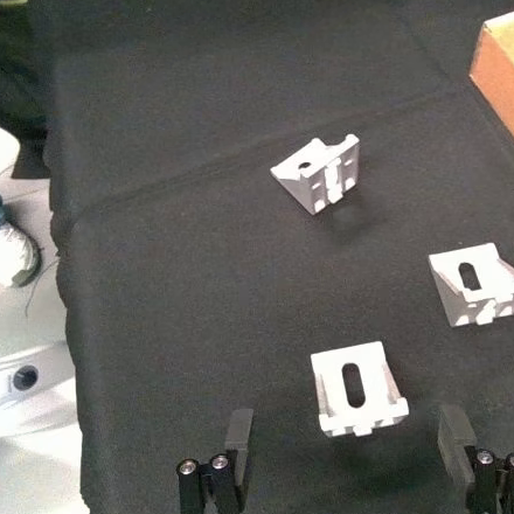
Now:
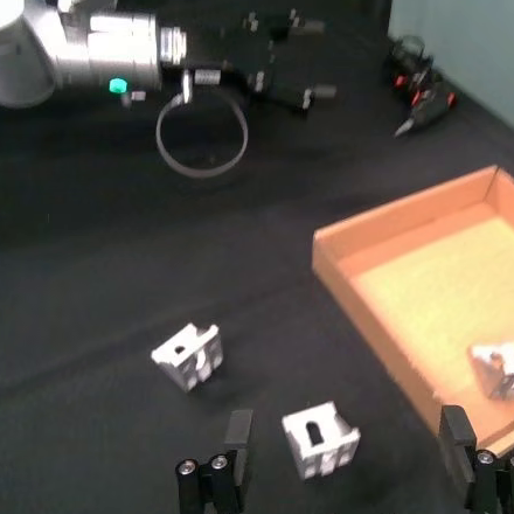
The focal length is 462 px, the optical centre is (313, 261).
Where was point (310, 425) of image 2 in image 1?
[463, 268]
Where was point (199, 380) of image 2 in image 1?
[328, 201]
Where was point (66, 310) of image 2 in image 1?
[175, 116]
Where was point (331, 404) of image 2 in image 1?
[492, 246]
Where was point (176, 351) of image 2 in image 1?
[301, 167]
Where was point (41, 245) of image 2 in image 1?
[144, 43]
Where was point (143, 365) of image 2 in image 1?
[263, 181]
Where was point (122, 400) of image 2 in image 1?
[240, 218]
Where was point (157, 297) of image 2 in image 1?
[276, 106]
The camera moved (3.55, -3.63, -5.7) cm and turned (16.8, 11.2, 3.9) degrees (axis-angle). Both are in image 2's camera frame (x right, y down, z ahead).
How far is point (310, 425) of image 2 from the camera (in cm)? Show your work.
In image 1: (463, 268)
Lens distortion: small
With the camera's turn undone = (463, 268) rotated by (-16.8, -11.2, -3.9) degrees = (377, 398)
Shift in x = 377 - 310 = 67 px
Pixels from centre = 377 - 313 = 64 px
Depth = (focal length * move right - pixels from centre * move ahead) / shift = (462 * 3.55 - 64 * (-5.7)) / 67 = (1640.1 - (-364.8)) / 67 = 2004.9 / 67 = 29.9 cm
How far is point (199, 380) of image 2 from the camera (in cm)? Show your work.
In image 1: (328, 201)
Lens distortion: small
With the camera's turn undone = (328, 201) rotated by (-16.8, -11.2, -3.9) degrees = (237, 340)
Shift in y = 340 - 380 = -40 px
Pixels from centre = 340 - 261 = 79 px
Depth = (focal length * move down - pixels from centre * move ahead) / shift = (462 * (-3.63) - 79 * (-5.7)) / (-40) = (-1677.06 - (-450.3)) / (-40) = -1226.76 / (-40) = 30.7 cm
